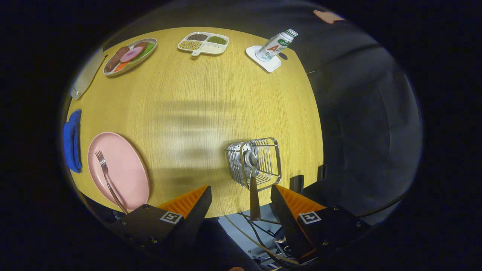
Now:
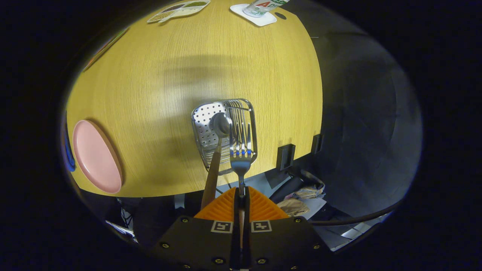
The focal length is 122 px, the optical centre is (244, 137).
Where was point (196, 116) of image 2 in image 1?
[229, 152]
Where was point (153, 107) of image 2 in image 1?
[190, 141]
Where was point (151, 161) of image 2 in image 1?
[181, 188]
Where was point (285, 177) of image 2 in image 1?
hidden
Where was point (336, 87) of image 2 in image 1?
[333, 120]
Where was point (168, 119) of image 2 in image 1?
[203, 153]
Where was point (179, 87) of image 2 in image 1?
[214, 127]
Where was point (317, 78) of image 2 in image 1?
[315, 117]
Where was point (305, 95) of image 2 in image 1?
[308, 133]
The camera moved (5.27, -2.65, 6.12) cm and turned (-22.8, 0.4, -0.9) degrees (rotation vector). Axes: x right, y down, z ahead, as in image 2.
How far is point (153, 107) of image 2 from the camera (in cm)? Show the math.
Match in image 1: (190, 141)
Lens distortion: too large to triangulate
Depth ≈ 18.0 cm
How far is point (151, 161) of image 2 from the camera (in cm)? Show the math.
Match in image 1: (181, 188)
Lens distortion: too large to triangulate
Depth ≈ 20.5 cm
